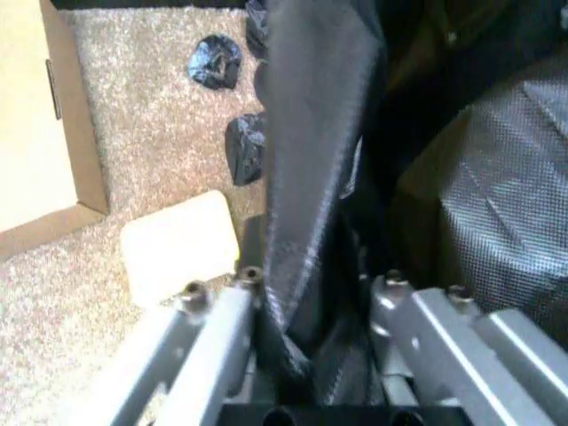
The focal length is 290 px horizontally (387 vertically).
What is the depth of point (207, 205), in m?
0.307
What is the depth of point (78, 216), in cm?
29.1
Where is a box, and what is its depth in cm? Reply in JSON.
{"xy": [51, 191], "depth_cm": 26.6}
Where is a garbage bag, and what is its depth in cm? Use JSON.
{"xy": [216, 59], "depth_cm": 35.3}
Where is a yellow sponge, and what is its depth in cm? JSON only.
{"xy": [176, 246], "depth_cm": 29.7}
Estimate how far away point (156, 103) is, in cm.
34.2
